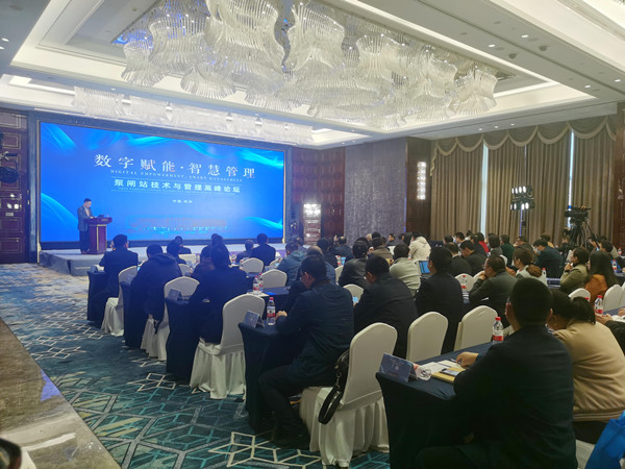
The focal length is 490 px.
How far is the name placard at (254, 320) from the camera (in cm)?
385.0
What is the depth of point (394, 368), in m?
2.605
